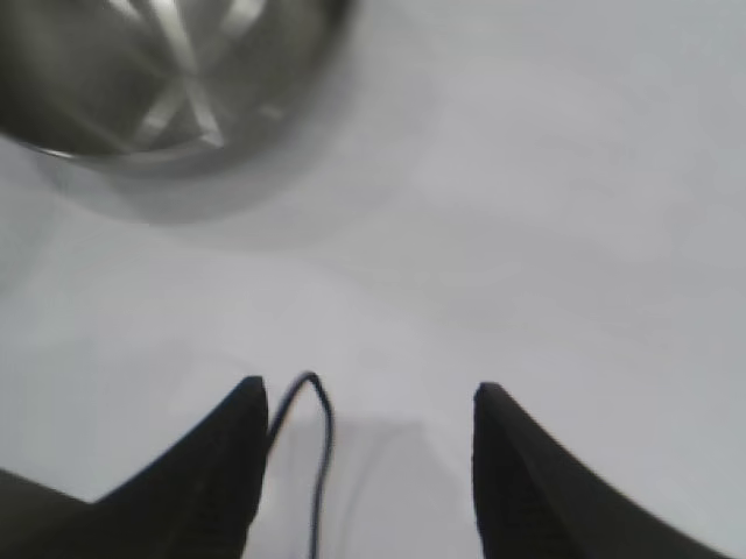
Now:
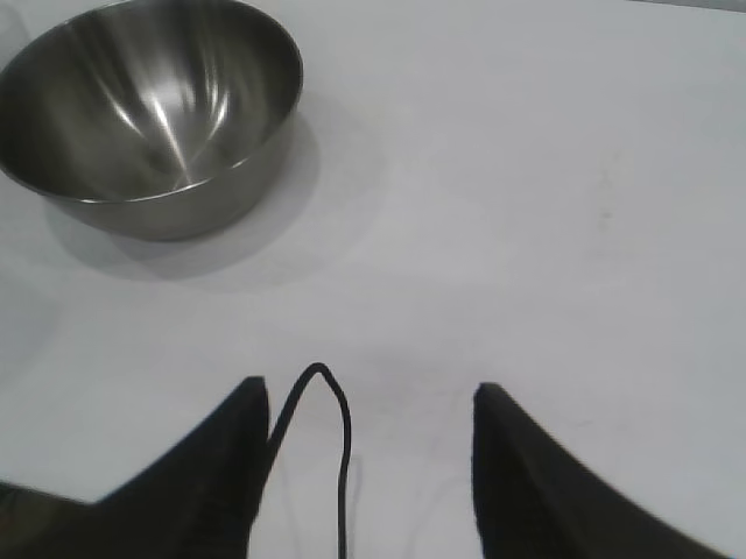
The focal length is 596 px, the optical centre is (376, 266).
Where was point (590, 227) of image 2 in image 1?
[651, 242]
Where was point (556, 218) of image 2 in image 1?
[614, 223]
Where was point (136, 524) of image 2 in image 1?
on the gripper
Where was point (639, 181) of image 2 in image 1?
[721, 186]
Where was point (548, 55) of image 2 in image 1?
out of view
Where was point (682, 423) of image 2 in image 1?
out of view
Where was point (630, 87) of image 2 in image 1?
out of view
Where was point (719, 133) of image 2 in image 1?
out of view
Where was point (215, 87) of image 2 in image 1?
out of view
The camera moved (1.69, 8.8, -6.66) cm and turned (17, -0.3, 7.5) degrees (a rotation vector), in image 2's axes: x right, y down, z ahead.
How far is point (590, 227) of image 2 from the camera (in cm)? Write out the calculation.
Same point in image 1: (651, 242)
Lens distortion: small
Without the rotation = (651, 242) rotated by (-17, 0.3, -7.5) degrees = (668, 384)
Shift in y = 384 - 227 = 157 px
Pixels from centre = 384 - 266 = 118 px
Depth = (focal length * move down - pixels from centre * move ahead) / shift = (596 * 8.8 - 118 * (-6.66)) / 157 = (5244.8 - (-785.88)) / 157 = 6030.68 / 157 = 38.4 cm
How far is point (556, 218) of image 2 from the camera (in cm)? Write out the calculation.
Same point in image 1: (614, 223)
Lens distortion: small
Without the rotation = (614, 223) rotated by (-17, 0.3, -7.5) degrees = (625, 370)
Shift in y = 370 - 218 = 152 px
Pixels from centre = 370 - 266 = 104 px
Depth = (focal length * move down - pixels from centre * move ahead) / shift = (596 * 8.8 - 104 * (-6.66)) / 152 = (5244.8 - (-692.64)) / 152 = 5937.44 / 152 = 39.1 cm
